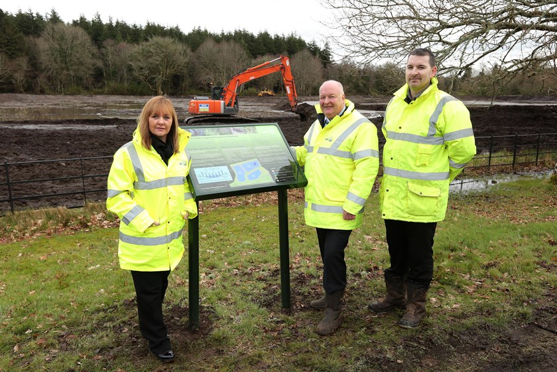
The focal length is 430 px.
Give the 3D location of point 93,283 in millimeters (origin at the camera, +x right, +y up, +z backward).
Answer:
(-2303, -1212, -5324)

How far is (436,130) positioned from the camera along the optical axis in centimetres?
368

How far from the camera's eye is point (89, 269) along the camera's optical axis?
5.87 m

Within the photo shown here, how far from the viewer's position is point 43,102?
46.5 metres

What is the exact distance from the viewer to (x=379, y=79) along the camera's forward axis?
36.8 ft

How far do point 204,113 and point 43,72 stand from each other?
48.5m

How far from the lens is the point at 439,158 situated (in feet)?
12.2

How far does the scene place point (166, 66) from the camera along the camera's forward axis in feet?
213

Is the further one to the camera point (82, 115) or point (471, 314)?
point (82, 115)

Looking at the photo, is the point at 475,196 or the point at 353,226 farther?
the point at 475,196

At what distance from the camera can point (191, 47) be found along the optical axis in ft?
255

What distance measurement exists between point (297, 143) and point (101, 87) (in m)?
56.4

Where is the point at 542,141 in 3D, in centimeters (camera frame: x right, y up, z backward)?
(1255, 209, -2027)

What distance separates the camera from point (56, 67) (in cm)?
5962

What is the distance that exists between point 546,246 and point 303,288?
3.71m

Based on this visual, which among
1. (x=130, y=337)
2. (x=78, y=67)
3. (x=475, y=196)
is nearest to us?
(x=130, y=337)

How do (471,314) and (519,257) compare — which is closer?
(471,314)

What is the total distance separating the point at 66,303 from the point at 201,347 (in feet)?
6.25

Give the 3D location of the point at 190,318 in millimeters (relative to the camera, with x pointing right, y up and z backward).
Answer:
(-845, -1272, -4105)

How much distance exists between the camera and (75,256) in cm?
654

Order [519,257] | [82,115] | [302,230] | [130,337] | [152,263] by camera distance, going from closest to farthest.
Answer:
1. [152,263]
2. [130,337]
3. [519,257]
4. [302,230]
5. [82,115]

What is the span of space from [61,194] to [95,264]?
4.39 m

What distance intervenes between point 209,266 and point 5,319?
236 cm
